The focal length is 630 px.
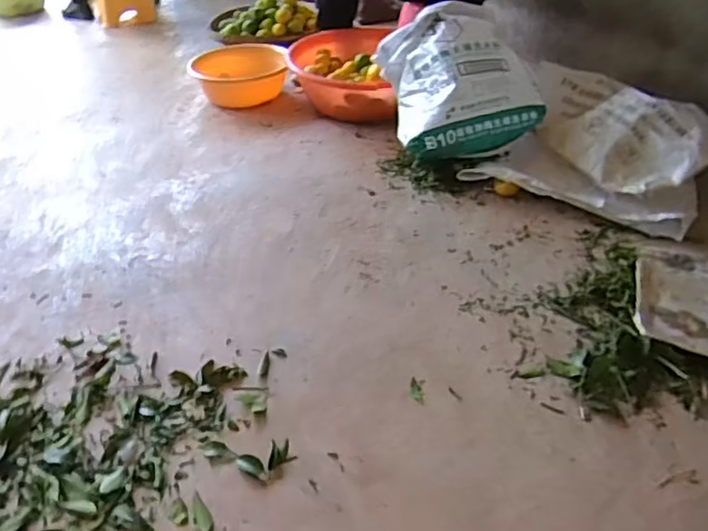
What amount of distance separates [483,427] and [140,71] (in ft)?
6.294

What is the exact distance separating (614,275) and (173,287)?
903mm

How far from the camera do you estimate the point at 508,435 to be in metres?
1.063

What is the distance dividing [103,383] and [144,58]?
176.5cm

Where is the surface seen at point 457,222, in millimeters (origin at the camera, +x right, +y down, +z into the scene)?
(235, -104, 1529)

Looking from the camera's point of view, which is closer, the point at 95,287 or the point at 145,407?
the point at 145,407

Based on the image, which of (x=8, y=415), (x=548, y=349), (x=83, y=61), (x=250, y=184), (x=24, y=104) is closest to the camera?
(x=8, y=415)

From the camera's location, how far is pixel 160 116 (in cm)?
198.7

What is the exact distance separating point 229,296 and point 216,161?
0.582 metres

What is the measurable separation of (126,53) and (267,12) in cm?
62.4

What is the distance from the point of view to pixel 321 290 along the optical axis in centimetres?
132.0

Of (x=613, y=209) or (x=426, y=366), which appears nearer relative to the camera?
(x=426, y=366)

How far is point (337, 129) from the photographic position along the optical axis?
187.5 centimetres

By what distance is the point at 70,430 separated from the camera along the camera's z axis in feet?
3.330

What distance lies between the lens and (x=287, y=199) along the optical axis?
1595mm

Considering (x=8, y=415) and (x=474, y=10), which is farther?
(x=474, y=10)

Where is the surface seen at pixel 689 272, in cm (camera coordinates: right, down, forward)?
(64.5, 1.0, 134.3)

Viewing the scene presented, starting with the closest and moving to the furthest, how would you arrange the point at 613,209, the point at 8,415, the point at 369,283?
1. the point at 8,415
2. the point at 369,283
3. the point at 613,209

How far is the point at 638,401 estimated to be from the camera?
1.116 metres

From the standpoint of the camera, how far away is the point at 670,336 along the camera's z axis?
1.194 metres

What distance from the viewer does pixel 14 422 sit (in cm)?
101.6

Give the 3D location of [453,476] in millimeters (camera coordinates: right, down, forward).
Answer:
(143, 316, 997)

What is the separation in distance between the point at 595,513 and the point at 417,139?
95.1 cm
